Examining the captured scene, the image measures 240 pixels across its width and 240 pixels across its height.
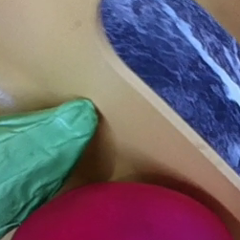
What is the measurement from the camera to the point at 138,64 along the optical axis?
144mm

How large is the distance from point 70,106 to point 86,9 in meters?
0.04

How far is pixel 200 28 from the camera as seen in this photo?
0.16m

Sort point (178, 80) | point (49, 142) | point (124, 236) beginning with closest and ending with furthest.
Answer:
point (124, 236)
point (49, 142)
point (178, 80)

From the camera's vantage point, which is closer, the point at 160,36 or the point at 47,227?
the point at 47,227

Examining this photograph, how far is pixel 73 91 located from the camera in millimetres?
95

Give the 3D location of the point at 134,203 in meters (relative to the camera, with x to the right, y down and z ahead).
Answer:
(0.003, 0.020, 0.078)

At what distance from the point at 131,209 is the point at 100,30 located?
0.04m

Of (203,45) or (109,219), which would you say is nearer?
(109,219)

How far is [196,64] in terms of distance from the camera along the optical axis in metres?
0.15

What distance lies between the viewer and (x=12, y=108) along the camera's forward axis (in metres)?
0.11

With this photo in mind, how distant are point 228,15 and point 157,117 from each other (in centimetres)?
4.0

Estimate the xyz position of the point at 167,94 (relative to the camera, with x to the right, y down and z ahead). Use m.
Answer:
(0.021, -0.012, 0.147)

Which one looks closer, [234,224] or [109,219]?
[109,219]

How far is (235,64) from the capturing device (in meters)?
0.16

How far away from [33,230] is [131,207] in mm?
25

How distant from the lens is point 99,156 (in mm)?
109

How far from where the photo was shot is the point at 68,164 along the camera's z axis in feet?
0.31

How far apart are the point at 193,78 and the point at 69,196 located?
92mm

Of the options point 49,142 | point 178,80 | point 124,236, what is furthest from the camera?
point 178,80

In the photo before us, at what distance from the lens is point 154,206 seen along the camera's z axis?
7.8 cm

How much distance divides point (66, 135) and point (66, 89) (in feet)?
0.05

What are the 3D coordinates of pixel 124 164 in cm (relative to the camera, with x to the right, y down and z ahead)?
(0.2, 1.5, 10.7)
